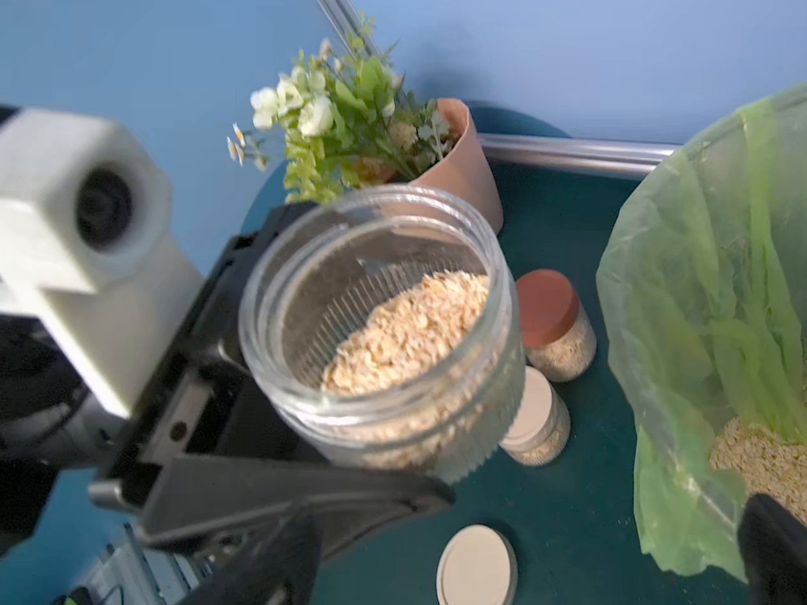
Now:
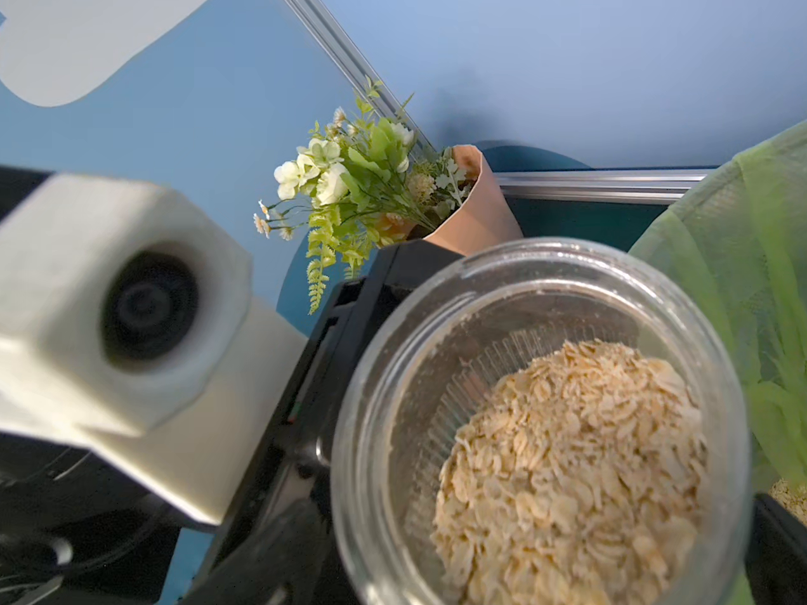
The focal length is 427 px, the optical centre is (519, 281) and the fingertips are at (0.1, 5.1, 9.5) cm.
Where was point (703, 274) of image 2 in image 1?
[703, 210]
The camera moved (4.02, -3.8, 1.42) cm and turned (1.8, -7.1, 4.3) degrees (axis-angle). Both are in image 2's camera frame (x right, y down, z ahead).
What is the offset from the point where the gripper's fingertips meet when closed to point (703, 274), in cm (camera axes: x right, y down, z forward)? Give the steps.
In image 1: (703, 210)
Lens distortion: small, but non-square pixels can throw off triangulation
Depth by eye ≈ 23.6 cm
Right of the camera = (x − centre x) × depth / focal length = (703 − 519) × 23.6 / 427 = 10.2 cm
Down from the camera = (y − centre y) × depth / focal length = (274 − 281) × 23.6 / 427 = -0.4 cm
From the fingertips = (right, down, depth) − fingertips = (10.2, -0.4, 23.6) − (0.1, 5.1, 9.5) = (10.1, -5.5, 14.1) cm
Between the fingers? no
